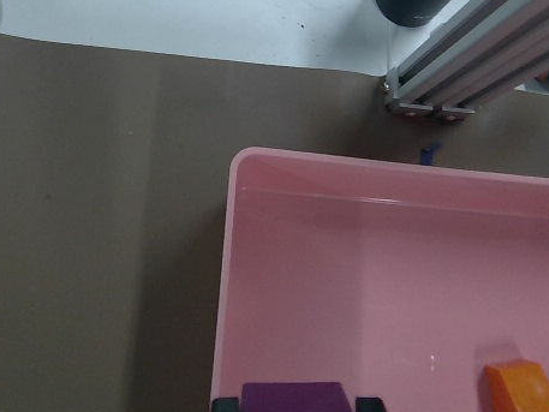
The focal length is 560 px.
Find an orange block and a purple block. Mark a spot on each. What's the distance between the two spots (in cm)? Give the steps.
Orange block: pixel (520, 389), depth ≈ 38.1 cm
Purple block: pixel (262, 396), depth ≈ 16.8 cm
Difference across the image ≈ 20.3 cm
Depth difference = 38.1 - 16.8 = 21.3 cm
Distance = √(difference across the image² + depth difference²) = √(20.3² + 21.3²) = 29.4 cm
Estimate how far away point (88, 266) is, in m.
0.395
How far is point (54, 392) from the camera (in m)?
0.372
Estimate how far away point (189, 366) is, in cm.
38.6
